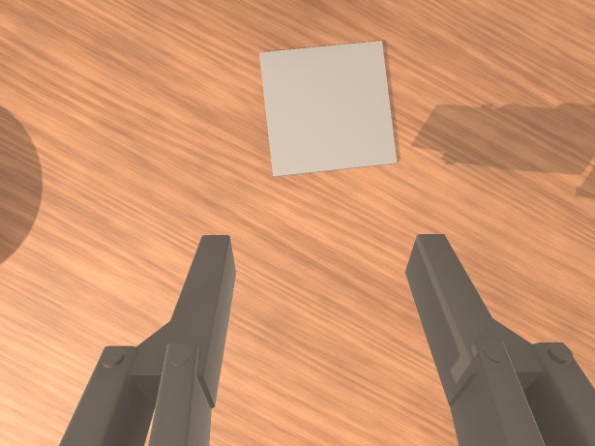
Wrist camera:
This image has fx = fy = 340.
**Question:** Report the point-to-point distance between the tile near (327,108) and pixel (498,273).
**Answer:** Looks like 14.8 cm.

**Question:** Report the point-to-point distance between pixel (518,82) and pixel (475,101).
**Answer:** Looks like 3.0 cm.

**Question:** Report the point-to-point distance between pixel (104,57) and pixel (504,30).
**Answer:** Looks like 25.2 cm.

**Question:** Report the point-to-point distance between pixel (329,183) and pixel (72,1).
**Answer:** Looks like 19.5 cm.

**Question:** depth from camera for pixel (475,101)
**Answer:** It's about 21.7 cm away.

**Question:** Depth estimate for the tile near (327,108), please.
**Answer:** I'd estimate 21.1 cm.

